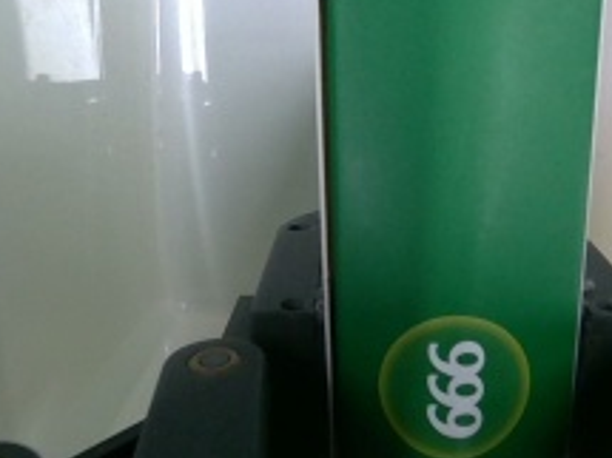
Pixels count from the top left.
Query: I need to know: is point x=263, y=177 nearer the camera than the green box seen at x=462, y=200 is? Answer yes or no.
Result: no
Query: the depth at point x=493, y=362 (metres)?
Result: 0.069 m
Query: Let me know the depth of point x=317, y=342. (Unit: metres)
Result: 0.080 m
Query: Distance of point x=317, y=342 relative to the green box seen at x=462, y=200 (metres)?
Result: 0.028 m
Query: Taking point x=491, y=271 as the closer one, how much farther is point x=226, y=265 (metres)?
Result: 0.153 m
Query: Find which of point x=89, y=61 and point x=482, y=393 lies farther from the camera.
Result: point x=89, y=61
